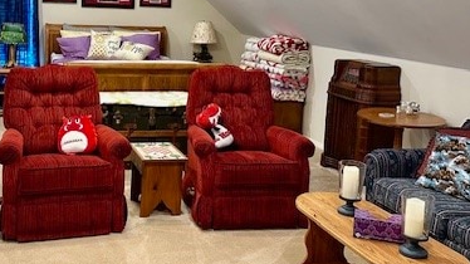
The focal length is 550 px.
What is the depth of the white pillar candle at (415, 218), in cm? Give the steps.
Edge pixels: (415, 197), (414, 239)
Physical size ~ 18.2 cm
Size in the image = sqrt((415 - 414)**2 + (239 - 197)**2) = 42 px
Depth = focal length * physical size / size in the image = 550 * 18.2 / 42 = 238.3 cm
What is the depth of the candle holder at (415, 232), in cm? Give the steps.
Edge pixels: (414, 196), (413, 258)
Physical size ~ 26.9 cm
Size in the image = sqrt((414 - 413)**2 + (258 - 196)**2) = 62 px
Depth = focal length * physical size / size in the image = 550 * 26.9 / 62 = 238.6 cm
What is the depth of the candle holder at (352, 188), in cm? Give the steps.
Edge pixels: (351, 159), (351, 216)
Physical size ~ 29.4 cm
Size in the image = 216 - 159 = 57 px
Depth = focal length * physical size / size in the image = 550 * 29.4 / 57 = 283.7 cm
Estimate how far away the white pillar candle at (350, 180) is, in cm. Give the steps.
Edge pixels: (352, 165), (349, 200)
Physical size ~ 18.2 cm
Size in the image = sqrt((352 - 349)**2 + (200 - 165)**2) = 35 px
Depth = focal length * physical size / size in the image = 550 * 18.2 / 35 = 286.0 cm
